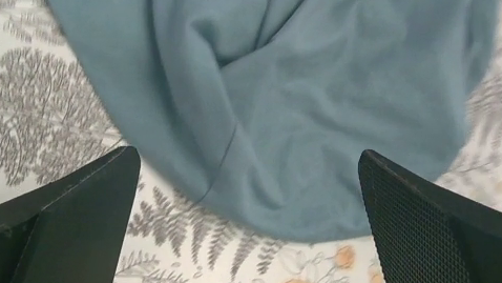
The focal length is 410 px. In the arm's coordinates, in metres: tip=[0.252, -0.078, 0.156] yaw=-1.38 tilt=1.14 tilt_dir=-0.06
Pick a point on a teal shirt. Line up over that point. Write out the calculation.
Teal shirt: at (274, 16)
Where the gripper would land: (149, 172)
Offset right in the picture ≈ 0.070 m
Offset up in the picture ≈ 0.105 m
Picture right, in the arm's axes = (cos(yaw), sin(yaw)) = (cos(-1.38), sin(-1.38)) = (0.190, -0.982)
Picture up, in the arm's axes = (-sin(yaw), cos(yaw)) = (0.982, 0.190)
Move = offset right × picture right + offset up × picture up = 0.070 × (0.190, -0.982) + 0.105 × (0.982, 0.190) = (0.116, -0.049) m
New position = tip + move = (0.252, -0.078) + (0.116, -0.049) = (0.368, -0.127) m
Distance to move = √(0.116² + (-0.049)²) = 0.126 m
Already lined up (within 0.02 m)? 0.126 ≥ 0.02, so no
